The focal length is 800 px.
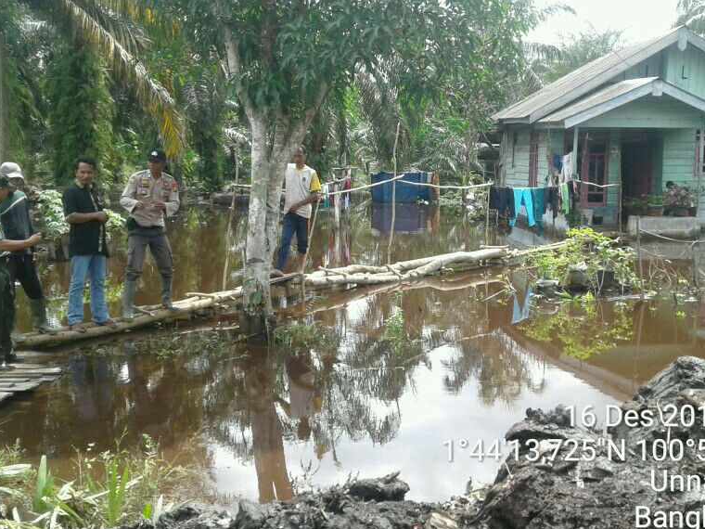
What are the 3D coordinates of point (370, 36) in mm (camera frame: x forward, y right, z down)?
(7446, 169, -2099)

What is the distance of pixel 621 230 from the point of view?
60.7ft

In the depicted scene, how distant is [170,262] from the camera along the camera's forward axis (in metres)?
8.80

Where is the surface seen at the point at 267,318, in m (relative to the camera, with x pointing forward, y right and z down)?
(8.74, -0.92, 0.59)

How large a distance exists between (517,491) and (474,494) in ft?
3.52

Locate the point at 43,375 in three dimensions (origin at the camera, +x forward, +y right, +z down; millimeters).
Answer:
(6977, -2656, 954)

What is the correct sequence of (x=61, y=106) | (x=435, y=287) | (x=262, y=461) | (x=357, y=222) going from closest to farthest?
1. (x=262, y=461)
2. (x=435, y=287)
3. (x=61, y=106)
4. (x=357, y=222)

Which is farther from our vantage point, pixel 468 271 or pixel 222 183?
pixel 222 183

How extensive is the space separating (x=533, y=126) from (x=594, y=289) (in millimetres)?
10087

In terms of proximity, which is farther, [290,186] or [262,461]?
[290,186]

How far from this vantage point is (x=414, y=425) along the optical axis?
20.4 ft

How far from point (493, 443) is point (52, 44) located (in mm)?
17840

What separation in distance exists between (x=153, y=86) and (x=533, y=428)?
518 inches

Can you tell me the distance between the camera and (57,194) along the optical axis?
14.6 m

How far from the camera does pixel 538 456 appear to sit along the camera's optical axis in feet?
14.0

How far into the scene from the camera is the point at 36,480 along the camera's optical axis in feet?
15.4

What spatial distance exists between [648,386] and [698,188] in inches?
603

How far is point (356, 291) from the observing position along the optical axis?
11827 millimetres

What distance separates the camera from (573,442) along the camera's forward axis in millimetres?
4336

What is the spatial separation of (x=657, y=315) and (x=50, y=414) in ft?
23.8

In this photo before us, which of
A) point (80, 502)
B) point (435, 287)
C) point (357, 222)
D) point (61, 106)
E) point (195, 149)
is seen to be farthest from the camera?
point (195, 149)

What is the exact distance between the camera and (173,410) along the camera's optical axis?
662 centimetres

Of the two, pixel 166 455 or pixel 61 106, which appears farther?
pixel 61 106
